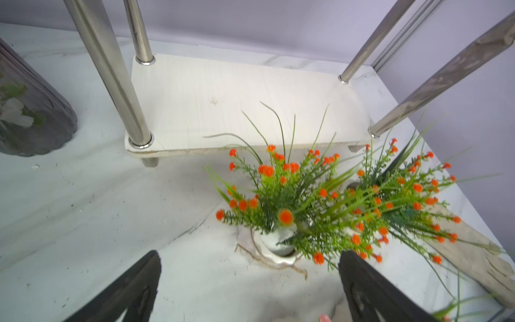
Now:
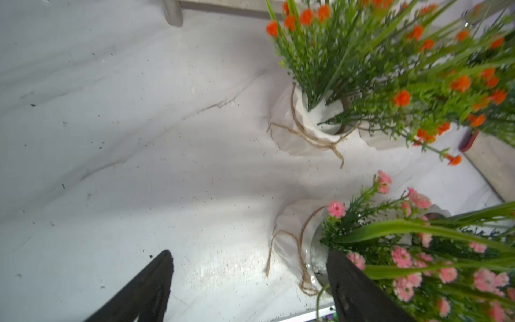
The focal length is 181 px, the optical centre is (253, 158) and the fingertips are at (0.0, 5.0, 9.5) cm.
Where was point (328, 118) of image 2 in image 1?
[284, 239]
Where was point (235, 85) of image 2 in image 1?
[203, 208]
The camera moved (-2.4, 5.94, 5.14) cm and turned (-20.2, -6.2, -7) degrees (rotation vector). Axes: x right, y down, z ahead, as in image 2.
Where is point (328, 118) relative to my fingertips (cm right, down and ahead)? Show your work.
In image 1: (284, 239)
Lens distortion: small, but non-square pixels can throw off triangulation
Depth by eye: about 20.6 cm
Right of the camera: about 8.6 cm
Down from the camera: about -4.3 cm
From the fingertips = (right, down, depth) - fingertips = (8.6, -4.3, 20.6) - (0.0, 5.0, 9.5) = (8.6, -9.3, 11.1) cm
Between the fingers? no
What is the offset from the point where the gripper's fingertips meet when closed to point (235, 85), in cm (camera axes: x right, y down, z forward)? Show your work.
In image 1: (203, 208)
Lens distortion: small, but non-square pixels can throw off triangulation
Depth by eye: about 25.8 cm
Right of the camera: about -2.6 cm
Down from the camera: about -9.8 cm
From the fingertips = (right, down, depth) - fingertips = (-2.6, -9.8, 25.8) - (0.0, 5.0, 9.5) = (-2.6, -14.8, 16.3) cm
Between the fingers? no
